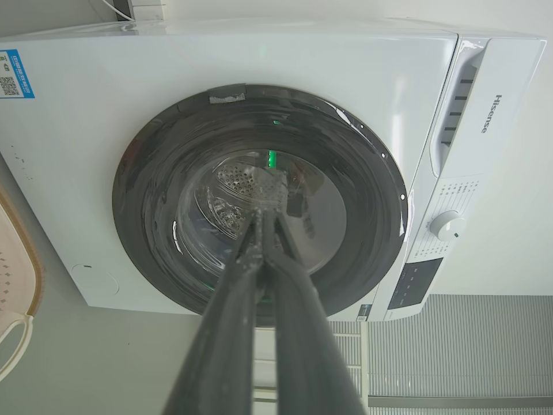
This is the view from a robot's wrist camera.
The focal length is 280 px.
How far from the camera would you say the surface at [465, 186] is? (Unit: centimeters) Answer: The surface at [465, 186] sits about 48.4cm away.
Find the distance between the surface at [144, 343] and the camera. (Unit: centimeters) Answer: Its depth is about 107.3cm.
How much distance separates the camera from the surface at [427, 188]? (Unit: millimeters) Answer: I'd estimate 476mm.
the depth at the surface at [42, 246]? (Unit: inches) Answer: Roughly 23.9in from the viewpoint.
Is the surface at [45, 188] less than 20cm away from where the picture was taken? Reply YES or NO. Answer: NO
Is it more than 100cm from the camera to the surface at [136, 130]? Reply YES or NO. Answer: NO
